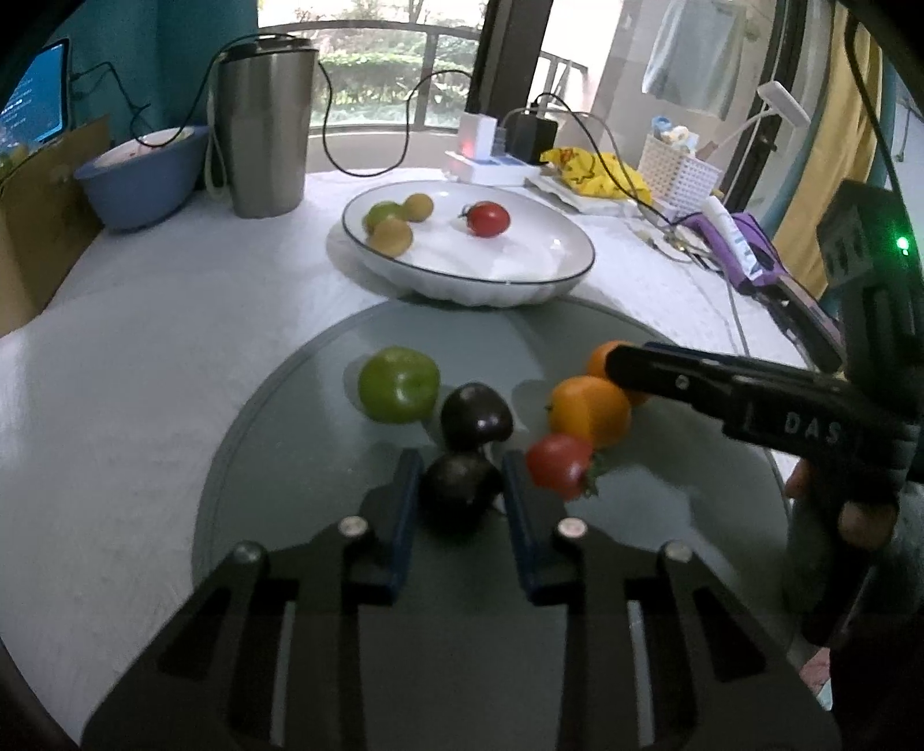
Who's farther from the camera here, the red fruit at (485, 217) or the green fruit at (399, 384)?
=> I'd go with the red fruit.
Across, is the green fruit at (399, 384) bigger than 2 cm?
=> yes
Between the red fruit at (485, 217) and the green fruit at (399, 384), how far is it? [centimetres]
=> Roughly 17.1 cm.
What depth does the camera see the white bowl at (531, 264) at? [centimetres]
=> It's roughly 24.4 cm from the lens.
